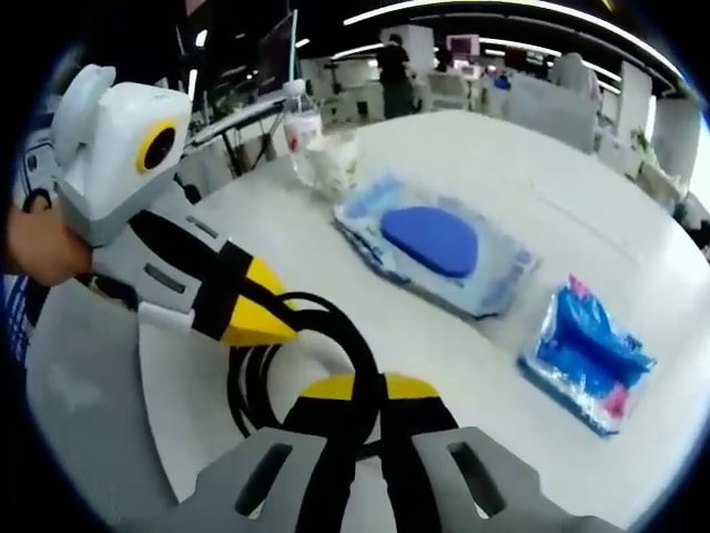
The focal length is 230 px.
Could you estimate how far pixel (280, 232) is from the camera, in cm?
Maybe 28.3 centimetres.

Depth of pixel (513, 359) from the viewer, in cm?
Looks like 14.3 centimetres.

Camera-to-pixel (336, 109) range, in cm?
379.8 centimetres from the camera.

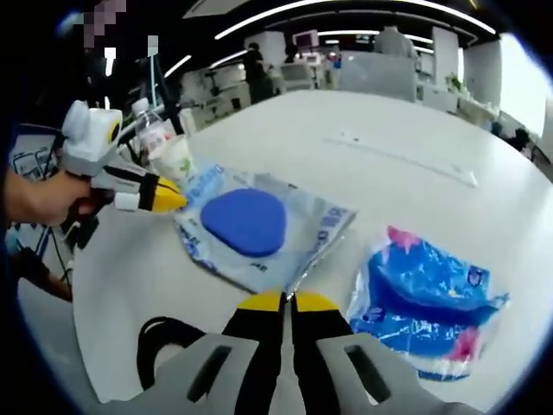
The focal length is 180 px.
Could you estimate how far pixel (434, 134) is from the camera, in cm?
Maybe 30.4 centimetres.

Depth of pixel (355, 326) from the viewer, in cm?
Looks like 9.4 centimetres.

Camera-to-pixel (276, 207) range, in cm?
19.4 centimetres from the camera.

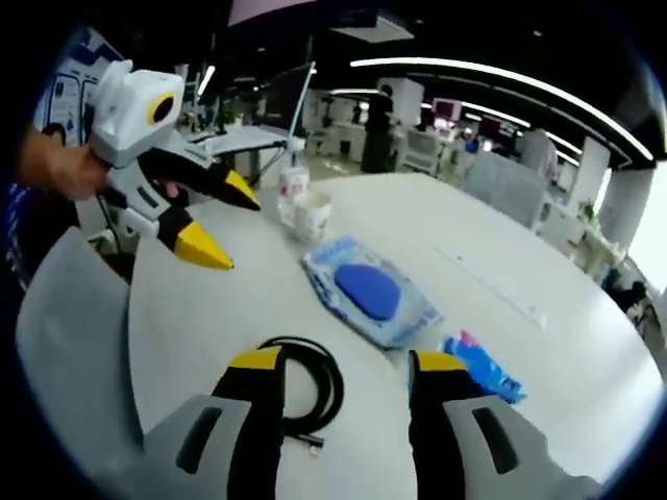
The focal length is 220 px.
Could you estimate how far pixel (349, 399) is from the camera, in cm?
Maybe 19.0 centimetres.

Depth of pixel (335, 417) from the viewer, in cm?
Looks like 16.8 centimetres.

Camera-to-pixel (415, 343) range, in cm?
25.5 centimetres from the camera.

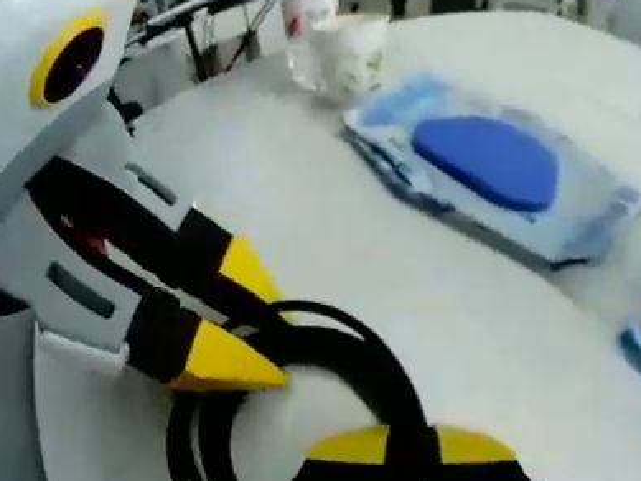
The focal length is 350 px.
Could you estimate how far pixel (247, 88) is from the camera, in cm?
Maybe 42.3 centimetres.

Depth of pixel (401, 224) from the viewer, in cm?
Looks like 19.0 centimetres.

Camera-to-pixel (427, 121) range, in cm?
24.1 centimetres from the camera.

